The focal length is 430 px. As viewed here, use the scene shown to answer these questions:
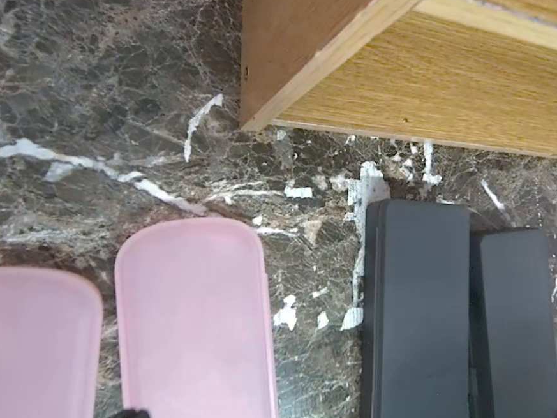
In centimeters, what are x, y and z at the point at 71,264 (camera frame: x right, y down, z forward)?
(-9.9, 2.5, 23.5)

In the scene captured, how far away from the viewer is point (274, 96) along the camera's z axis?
19.4 centimetres

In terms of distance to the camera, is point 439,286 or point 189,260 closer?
point 189,260

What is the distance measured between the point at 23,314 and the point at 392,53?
23.5 centimetres

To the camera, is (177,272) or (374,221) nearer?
(177,272)

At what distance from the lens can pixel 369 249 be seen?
0.274 meters

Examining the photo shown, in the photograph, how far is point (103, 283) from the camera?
0.239 metres

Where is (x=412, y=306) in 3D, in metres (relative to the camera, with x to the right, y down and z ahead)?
(0.086, 0.058, 0.262)

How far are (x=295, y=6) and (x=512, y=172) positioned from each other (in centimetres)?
24.4

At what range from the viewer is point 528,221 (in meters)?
0.324

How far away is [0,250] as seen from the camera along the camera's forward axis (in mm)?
227

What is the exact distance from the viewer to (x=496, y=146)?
0.293 metres

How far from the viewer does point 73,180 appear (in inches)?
9.31

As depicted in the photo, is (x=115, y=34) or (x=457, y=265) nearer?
(x=115, y=34)

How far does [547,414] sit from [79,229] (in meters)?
0.327

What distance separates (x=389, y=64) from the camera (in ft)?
0.876

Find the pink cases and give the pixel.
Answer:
(203, 337)

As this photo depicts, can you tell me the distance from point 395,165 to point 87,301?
196mm
